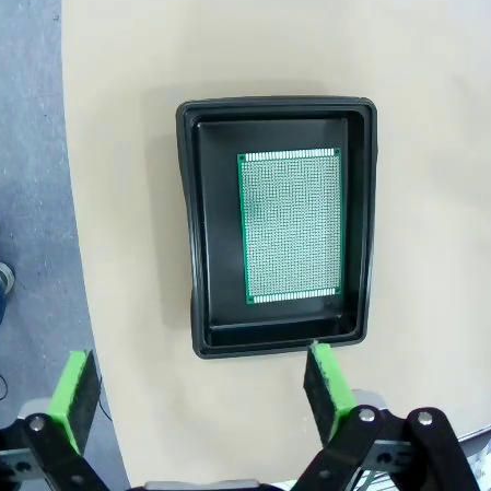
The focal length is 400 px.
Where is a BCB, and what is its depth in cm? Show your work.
Location: (291, 226)
Opposite edges: (288, 151), (297, 299)
Span in pixels = sqrt((297 - 288)**2 + (299 - 151)**2) = 148 px
Actual span ~ 11.8 cm
Depth = focal length * actual span / span in pixels = 400 * 11.8 / 148 = 31.9 cm
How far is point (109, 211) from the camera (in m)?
0.293
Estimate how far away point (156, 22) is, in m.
0.258
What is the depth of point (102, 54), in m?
0.262
